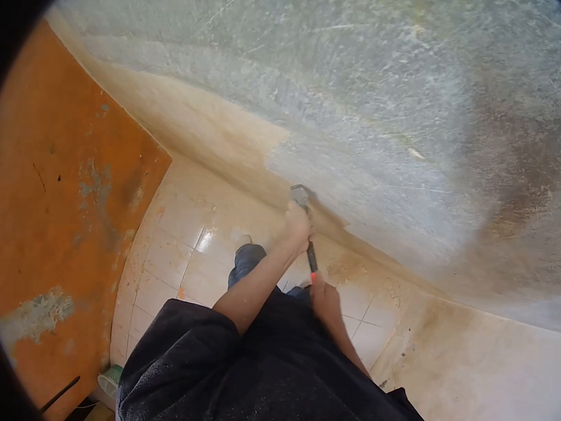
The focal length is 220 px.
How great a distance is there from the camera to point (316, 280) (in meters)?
0.472

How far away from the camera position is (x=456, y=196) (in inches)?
6.72

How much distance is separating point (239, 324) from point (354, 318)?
1.311m

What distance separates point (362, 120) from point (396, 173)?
8.5cm

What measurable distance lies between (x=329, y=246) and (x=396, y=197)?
3.860 ft

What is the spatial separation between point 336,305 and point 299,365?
25.4cm

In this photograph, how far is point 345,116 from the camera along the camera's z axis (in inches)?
6.90

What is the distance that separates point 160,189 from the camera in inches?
52.45

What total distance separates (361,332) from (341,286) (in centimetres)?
43.5

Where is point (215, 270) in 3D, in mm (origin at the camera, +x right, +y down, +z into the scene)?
(-436, 387, 1333)

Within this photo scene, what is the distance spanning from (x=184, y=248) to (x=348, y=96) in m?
1.403

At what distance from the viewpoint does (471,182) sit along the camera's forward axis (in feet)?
0.441

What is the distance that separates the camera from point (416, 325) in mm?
1216

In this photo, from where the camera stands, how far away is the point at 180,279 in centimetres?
126.5

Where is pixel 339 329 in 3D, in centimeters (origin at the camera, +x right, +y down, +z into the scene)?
(12.5, 26.6, 41.5)

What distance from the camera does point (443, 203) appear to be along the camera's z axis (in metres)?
0.199

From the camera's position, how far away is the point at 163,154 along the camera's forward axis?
3.983 ft

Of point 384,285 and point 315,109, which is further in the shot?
point 384,285

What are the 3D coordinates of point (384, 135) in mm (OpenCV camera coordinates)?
(91, -68, 168)
